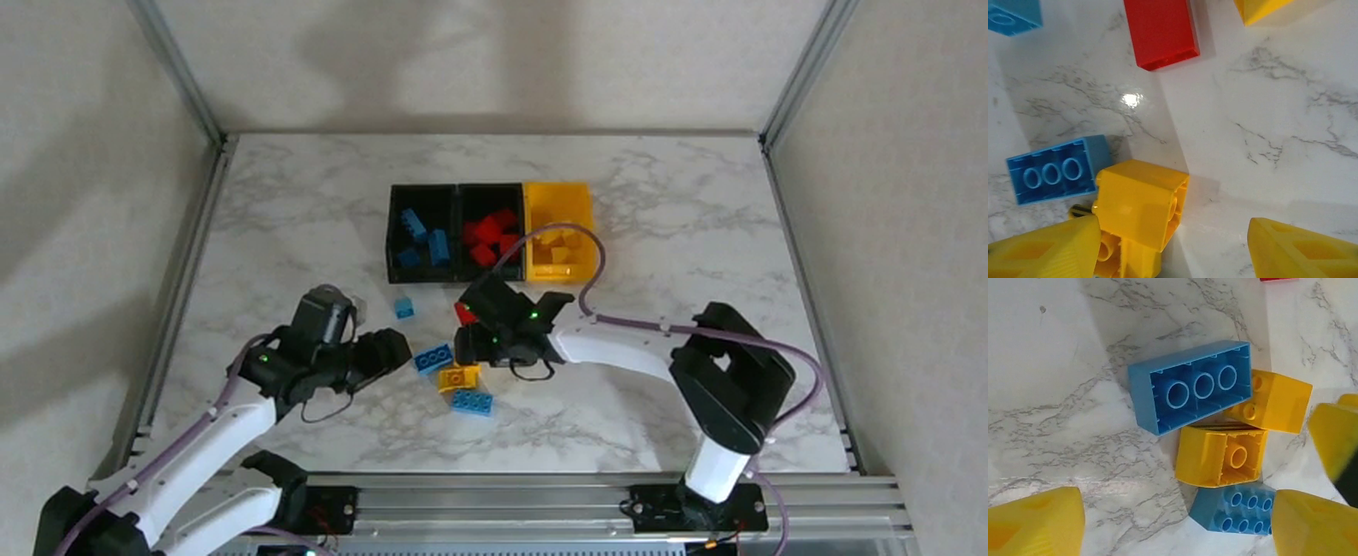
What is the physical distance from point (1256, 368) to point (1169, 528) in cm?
11.5

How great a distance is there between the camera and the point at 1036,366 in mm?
139

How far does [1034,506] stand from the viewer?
0.080 meters

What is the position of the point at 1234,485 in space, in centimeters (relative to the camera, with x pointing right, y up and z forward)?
(3.7, -4.1, 20.4)

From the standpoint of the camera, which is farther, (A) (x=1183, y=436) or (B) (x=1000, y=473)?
(A) (x=1183, y=436)

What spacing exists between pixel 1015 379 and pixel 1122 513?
9.0 centimetres

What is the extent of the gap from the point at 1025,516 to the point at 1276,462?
0.694ft

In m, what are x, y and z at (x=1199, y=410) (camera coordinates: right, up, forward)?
(0.013, 0.004, 0.168)

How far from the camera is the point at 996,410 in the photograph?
135 millimetres

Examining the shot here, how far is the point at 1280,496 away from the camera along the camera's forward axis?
8.9 cm

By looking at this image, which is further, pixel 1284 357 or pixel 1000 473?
pixel 1284 357

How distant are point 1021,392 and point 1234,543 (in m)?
0.186

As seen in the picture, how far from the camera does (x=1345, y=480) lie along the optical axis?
0.148 meters

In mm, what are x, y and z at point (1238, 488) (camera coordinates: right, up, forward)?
(40, -44, 206)

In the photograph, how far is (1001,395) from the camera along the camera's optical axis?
5.28 inches

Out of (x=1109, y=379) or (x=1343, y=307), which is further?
(x=1343, y=307)

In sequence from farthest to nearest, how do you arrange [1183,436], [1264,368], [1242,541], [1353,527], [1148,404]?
[1242,541] > [1264,368] > [1183,436] > [1148,404] > [1353,527]

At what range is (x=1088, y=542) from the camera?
176 mm

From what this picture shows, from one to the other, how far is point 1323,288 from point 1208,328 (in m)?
0.111

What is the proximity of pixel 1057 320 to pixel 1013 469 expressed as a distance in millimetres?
66

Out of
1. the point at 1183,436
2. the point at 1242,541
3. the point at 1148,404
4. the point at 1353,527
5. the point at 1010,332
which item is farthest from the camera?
the point at 1242,541

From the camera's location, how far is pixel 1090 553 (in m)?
0.178

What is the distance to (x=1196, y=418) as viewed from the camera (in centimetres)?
16.5
